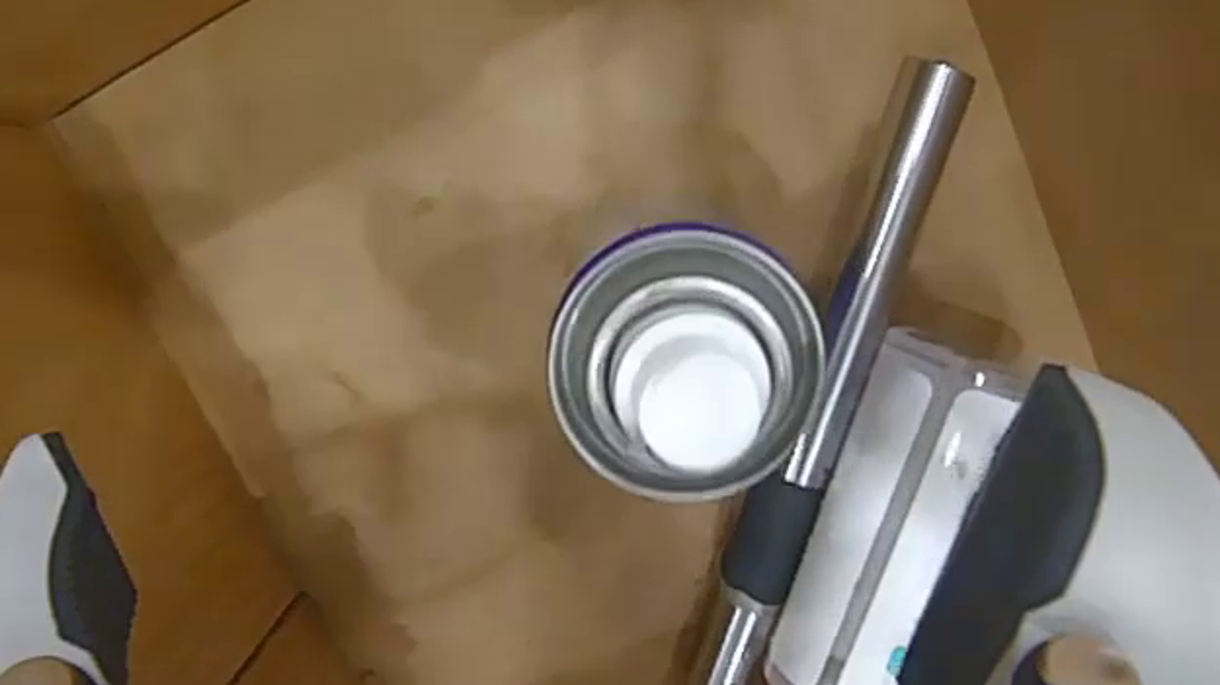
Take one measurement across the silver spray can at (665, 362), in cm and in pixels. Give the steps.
Actual span ~ 4.4 cm
Edge pixels: (549, 362), (820, 362)
Span in the image = 820 - 549 = 271 px
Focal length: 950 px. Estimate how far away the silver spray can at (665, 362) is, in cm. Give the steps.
Depth = focal length * actual span / span in the image = 950 * 4.4 / 271 = 15.4 cm
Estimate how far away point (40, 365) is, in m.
0.21
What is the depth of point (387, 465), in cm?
26.0
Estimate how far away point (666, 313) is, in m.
0.14
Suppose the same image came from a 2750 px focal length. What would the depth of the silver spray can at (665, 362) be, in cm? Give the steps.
Depth = focal length * actual span / span in the image = 2750 * 4.4 / 271 = 44.6 cm
